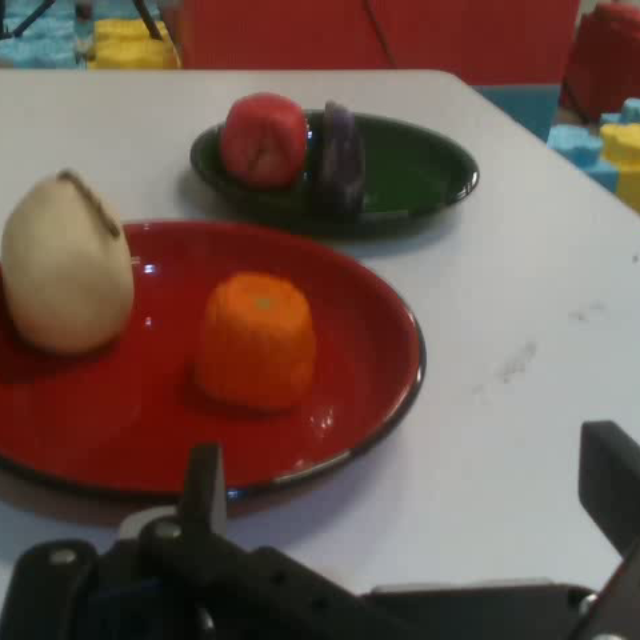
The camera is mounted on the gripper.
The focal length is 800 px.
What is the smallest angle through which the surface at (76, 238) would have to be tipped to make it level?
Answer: 47°
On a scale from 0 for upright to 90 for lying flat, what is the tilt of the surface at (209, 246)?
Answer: 37°
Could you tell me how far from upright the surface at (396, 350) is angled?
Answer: 34°
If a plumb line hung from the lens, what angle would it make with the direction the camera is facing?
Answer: 58°
